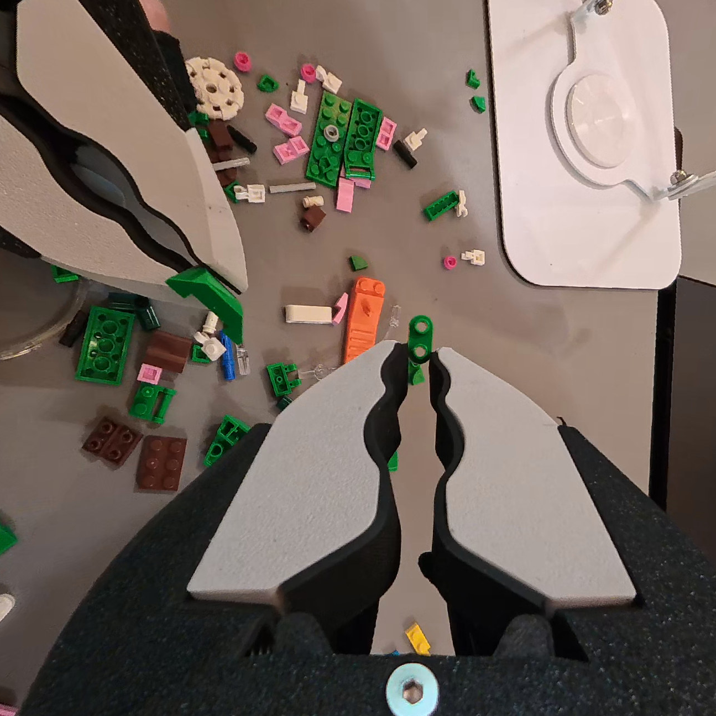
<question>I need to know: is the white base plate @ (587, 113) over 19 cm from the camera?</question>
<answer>yes</answer>
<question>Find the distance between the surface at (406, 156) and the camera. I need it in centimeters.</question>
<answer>approx. 25.8 cm</answer>
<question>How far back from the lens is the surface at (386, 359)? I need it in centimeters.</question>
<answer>approx. 11.7 cm</answer>
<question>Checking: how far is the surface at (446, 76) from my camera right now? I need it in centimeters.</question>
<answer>approx. 27.6 cm</answer>
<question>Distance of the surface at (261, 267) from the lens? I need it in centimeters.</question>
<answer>approx. 23.6 cm</answer>
